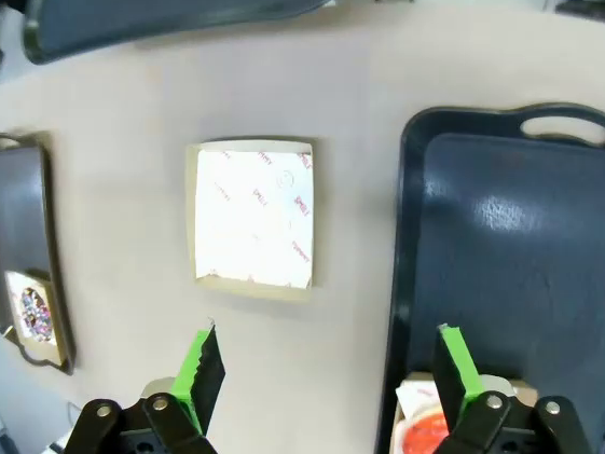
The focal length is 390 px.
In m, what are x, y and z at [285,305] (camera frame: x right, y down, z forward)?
(-0.018, 0.082, 0.402)

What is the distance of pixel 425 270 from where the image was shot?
34.0 cm

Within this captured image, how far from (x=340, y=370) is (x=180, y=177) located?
27.1 cm

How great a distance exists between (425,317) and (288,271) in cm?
14.2

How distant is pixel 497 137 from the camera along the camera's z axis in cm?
29.7

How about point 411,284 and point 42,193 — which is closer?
point 411,284

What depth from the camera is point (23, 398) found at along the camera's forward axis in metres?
2.50

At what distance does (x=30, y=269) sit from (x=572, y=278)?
0.76 metres

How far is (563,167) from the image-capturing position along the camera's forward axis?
28.2cm

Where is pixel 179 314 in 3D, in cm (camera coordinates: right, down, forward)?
(-15.1, 10.6, 45.5)

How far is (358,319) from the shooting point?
0.38 meters

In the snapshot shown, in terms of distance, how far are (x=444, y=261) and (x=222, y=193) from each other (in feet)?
0.75

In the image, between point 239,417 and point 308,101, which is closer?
point 308,101

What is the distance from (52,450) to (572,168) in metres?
0.99

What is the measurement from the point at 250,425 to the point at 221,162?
12.87 inches

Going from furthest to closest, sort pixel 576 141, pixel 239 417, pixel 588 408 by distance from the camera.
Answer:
pixel 239 417, pixel 588 408, pixel 576 141

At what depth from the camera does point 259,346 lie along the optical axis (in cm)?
42.4

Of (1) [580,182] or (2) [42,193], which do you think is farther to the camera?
(2) [42,193]

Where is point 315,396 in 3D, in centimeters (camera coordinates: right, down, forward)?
(1.3, 19.0, 41.3)

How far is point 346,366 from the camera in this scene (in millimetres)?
392

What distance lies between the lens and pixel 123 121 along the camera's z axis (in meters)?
0.43

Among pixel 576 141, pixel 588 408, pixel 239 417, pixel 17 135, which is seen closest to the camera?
pixel 576 141

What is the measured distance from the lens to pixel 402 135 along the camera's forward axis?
0.987ft
